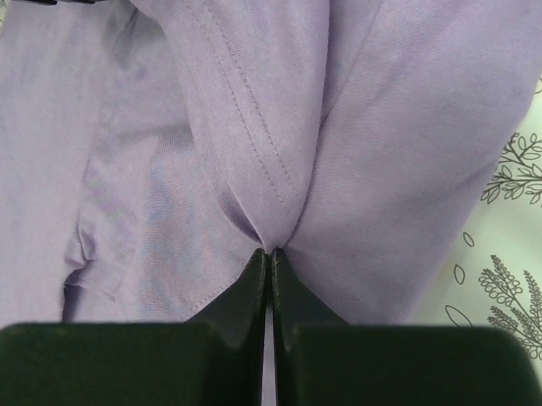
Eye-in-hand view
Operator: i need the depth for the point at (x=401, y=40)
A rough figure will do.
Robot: 5 in
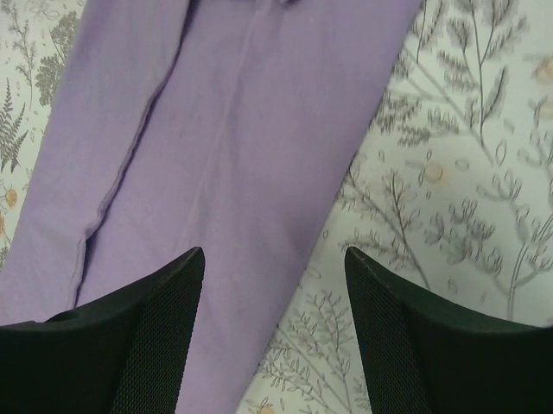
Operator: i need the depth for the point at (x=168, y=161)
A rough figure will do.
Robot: 10 in
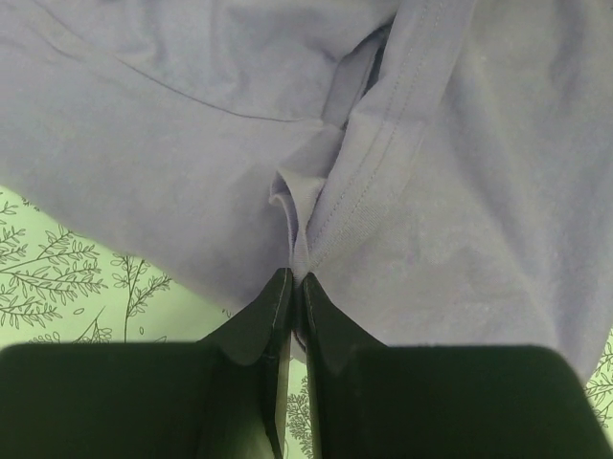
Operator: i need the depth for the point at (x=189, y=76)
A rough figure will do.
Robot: 8 in
